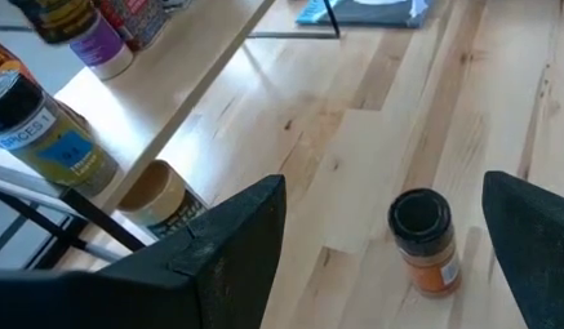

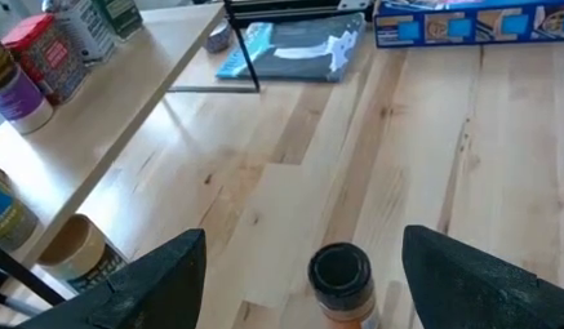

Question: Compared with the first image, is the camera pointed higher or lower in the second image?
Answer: higher

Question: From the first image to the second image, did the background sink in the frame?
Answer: yes

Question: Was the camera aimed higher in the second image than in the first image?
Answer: yes

